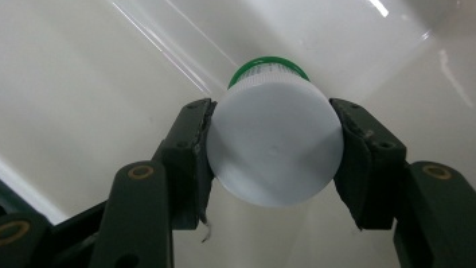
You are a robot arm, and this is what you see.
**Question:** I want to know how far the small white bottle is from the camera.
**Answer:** 0.086 metres

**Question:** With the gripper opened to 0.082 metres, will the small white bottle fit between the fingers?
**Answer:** yep

